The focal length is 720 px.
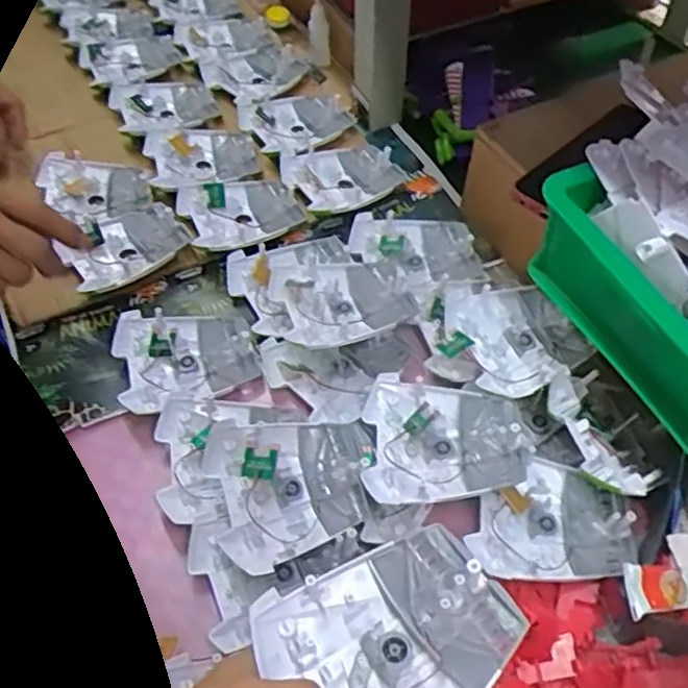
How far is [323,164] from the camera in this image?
71.8cm

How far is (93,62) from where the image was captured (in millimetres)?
814

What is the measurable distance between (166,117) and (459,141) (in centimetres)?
30.8

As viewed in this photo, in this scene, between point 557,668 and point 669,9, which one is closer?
point 557,668

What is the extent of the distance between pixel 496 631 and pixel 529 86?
683 mm

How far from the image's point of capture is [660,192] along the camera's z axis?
429mm

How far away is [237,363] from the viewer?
0.579 meters

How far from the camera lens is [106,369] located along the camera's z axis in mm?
576

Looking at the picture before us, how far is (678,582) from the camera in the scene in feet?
1.368

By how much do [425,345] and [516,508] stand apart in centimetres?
16.7

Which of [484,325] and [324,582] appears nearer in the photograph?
[324,582]

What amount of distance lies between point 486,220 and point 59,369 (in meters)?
0.398

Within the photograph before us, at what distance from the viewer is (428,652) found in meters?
0.329

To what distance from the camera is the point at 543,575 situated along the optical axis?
0.451 metres

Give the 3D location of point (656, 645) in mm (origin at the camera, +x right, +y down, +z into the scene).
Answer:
(187, 181, 428)

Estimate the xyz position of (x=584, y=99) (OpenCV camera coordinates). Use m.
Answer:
(0.215, -0.218, 0.639)

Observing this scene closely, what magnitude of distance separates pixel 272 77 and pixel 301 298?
1.140 ft

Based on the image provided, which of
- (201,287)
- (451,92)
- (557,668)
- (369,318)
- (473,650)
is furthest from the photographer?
(451,92)

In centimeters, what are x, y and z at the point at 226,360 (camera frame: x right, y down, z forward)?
(-9.5, 1.3, 57.9)

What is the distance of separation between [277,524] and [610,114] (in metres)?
0.452

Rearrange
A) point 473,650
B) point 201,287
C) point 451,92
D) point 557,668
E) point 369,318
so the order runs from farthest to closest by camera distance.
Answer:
point 451,92, point 201,287, point 369,318, point 557,668, point 473,650

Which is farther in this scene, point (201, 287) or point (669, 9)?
point (669, 9)

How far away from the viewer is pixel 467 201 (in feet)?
2.255
